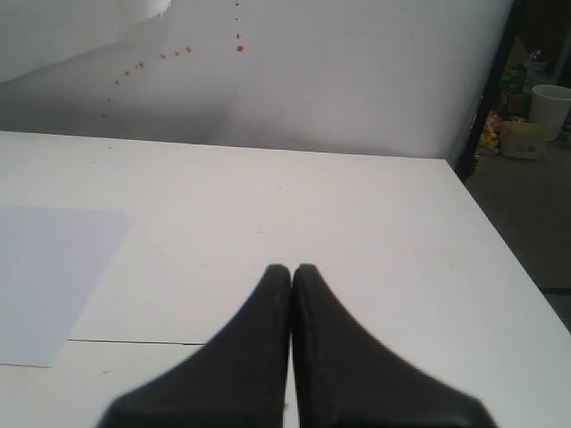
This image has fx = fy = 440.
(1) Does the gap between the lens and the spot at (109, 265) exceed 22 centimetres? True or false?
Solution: True
